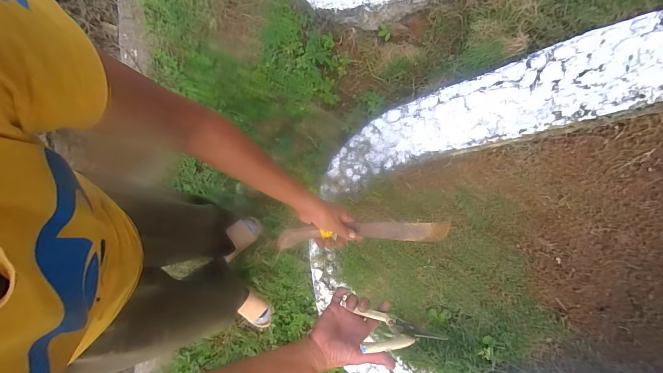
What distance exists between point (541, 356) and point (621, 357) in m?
0.129

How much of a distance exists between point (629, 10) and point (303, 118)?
3.100ft

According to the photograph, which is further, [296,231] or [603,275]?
[603,275]

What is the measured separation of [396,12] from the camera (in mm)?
908

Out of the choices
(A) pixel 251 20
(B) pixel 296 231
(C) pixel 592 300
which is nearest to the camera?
(B) pixel 296 231

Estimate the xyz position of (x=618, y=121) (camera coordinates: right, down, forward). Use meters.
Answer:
(0.547, -0.123, 0.594)

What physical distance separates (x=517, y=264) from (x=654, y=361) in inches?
10.02

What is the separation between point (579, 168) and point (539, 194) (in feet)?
0.292

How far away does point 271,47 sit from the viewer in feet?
4.650

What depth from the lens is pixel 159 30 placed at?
152.4 centimetres

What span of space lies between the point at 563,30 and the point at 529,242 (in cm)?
46.5

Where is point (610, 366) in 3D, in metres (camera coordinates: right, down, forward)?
(0.522, 0.337, 0.585)

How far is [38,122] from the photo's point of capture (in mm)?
231

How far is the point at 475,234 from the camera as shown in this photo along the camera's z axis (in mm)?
749

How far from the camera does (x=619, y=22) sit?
22.08 inches

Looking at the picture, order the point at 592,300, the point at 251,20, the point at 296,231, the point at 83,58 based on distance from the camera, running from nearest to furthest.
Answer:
the point at 83,58, the point at 296,231, the point at 592,300, the point at 251,20

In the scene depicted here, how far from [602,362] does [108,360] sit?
881 mm

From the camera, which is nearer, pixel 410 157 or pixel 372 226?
pixel 372 226

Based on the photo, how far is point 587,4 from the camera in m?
0.646

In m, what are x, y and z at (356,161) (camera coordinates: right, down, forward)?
(0.070, -0.069, 0.866)

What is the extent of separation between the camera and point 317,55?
1.190 m

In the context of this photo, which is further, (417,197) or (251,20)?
(251,20)

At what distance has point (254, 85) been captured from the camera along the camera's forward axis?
1.428 metres
